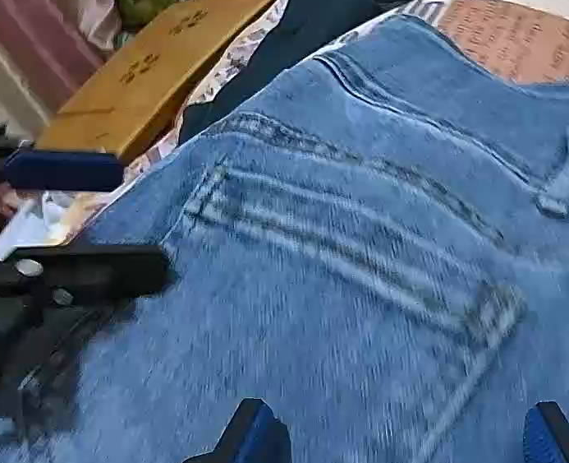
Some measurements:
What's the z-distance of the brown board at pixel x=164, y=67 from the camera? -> Approx. 77.1 centimeters.
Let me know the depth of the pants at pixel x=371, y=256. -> Approx. 14.5 centimeters.
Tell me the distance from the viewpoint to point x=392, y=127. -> Approx. 19.7 centimeters.
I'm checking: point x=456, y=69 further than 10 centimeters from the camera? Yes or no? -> Yes.
